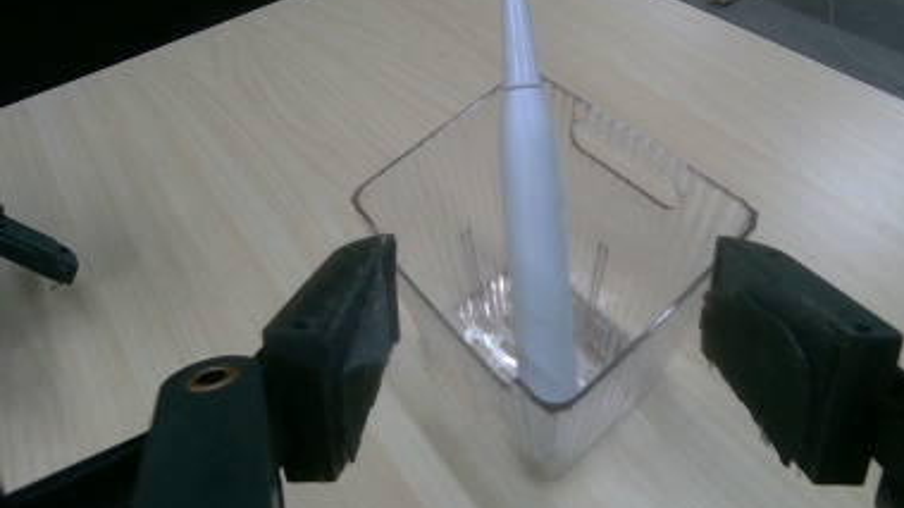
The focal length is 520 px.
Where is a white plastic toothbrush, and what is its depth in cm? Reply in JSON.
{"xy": [533, 234], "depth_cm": 19.5}
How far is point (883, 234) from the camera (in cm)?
29.3
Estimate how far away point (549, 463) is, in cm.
19.5
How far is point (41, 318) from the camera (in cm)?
28.7
